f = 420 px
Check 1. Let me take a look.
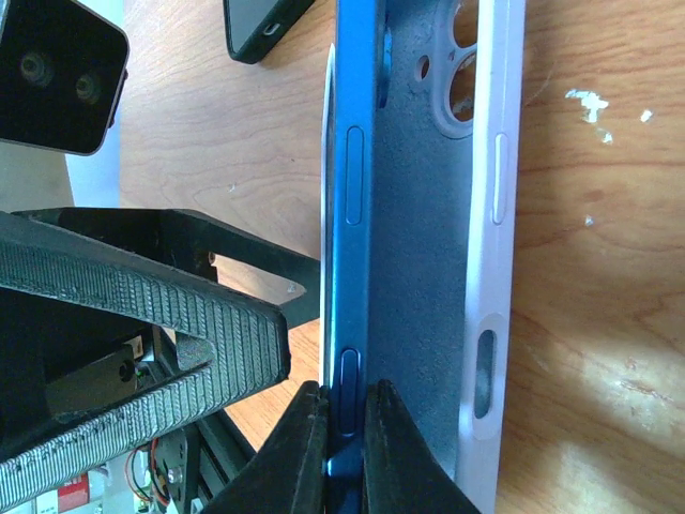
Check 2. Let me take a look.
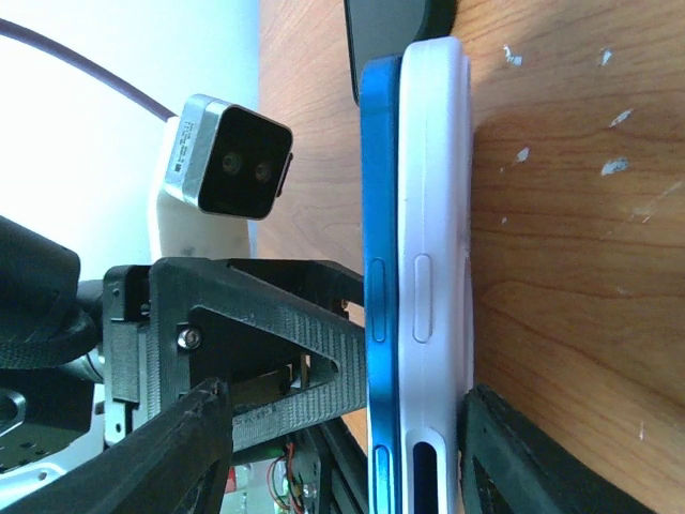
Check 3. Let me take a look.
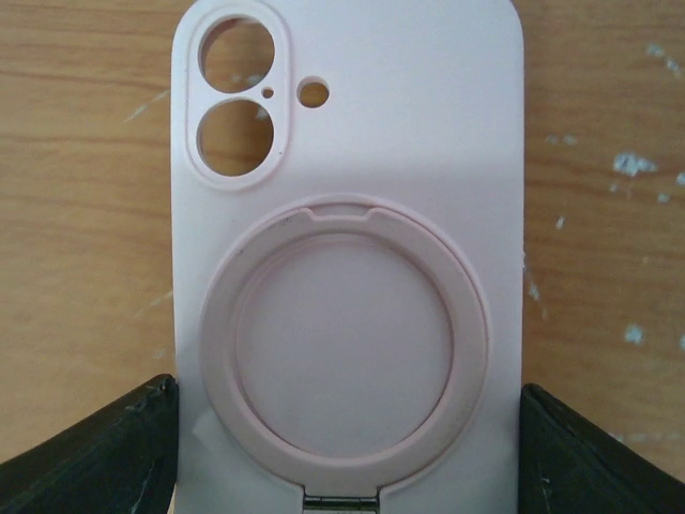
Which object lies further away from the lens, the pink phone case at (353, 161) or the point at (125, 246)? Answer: point at (125, 246)
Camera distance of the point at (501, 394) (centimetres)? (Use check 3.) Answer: 8.3
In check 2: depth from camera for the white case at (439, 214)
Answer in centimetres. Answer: 8.5
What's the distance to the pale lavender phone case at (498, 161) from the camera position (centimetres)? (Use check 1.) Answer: 8.9
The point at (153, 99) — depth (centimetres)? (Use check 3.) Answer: 11.8
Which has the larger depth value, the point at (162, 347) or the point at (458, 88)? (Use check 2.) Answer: point at (162, 347)
